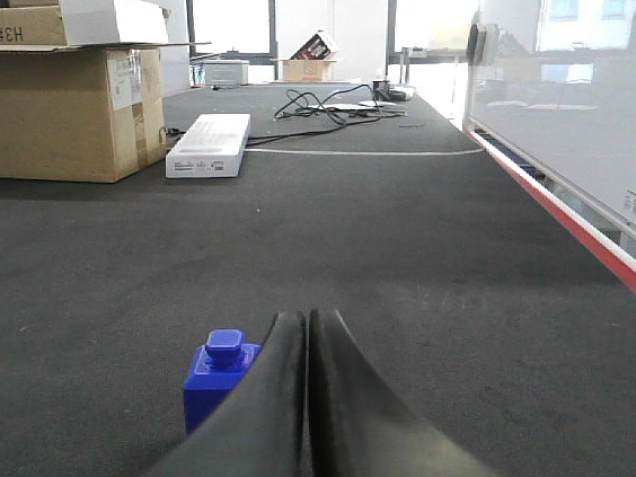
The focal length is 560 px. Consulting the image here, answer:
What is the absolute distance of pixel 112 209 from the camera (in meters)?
0.882

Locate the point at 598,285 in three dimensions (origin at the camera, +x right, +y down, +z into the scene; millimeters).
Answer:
(304, 51, 622)

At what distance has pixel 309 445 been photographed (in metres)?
0.113

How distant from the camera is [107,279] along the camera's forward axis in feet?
2.066

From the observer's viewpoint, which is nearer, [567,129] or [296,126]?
[567,129]

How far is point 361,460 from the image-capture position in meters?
0.068

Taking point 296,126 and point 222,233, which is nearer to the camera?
point 222,233

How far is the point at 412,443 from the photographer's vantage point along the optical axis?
2.86 inches

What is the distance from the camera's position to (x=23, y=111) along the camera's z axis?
0.991 m

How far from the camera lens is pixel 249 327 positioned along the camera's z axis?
0.529 metres

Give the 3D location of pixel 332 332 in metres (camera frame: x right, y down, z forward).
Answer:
(0.003, 0.018, 0.106)

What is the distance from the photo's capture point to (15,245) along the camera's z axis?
2.396 feet

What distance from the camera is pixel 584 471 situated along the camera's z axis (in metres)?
0.360

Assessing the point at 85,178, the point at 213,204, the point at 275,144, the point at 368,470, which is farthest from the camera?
the point at 275,144

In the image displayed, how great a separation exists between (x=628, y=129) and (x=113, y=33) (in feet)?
2.554

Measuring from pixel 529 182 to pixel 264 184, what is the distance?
0.491 meters

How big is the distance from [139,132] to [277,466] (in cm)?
111.9

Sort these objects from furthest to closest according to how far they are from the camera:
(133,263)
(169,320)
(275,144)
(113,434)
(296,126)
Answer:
1. (296,126)
2. (275,144)
3. (133,263)
4. (169,320)
5. (113,434)

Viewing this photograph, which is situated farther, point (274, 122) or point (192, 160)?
point (274, 122)

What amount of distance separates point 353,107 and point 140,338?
5.495 ft

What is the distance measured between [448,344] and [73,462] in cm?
31.0

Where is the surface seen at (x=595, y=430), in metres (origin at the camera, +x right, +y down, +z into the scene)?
(0.190, 0.131, 0.398)

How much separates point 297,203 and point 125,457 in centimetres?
59.1
